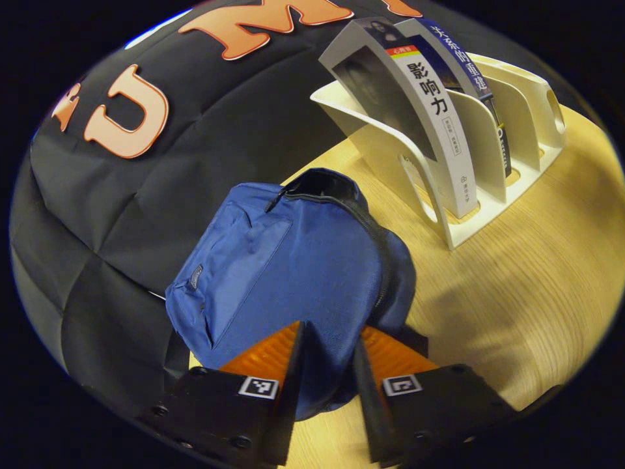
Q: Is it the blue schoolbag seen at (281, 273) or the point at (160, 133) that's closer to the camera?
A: The blue schoolbag seen at (281, 273) is in front.
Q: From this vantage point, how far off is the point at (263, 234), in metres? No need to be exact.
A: I'd say 0.27 metres.
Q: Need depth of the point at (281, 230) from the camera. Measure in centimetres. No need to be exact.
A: It's about 25 centimetres away.
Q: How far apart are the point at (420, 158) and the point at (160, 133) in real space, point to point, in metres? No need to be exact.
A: I'd say 0.61 metres.
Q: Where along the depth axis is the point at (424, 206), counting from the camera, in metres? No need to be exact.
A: 0.20 metres from the camera.
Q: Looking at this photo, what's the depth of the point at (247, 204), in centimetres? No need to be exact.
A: It's about 35 centimetres away.
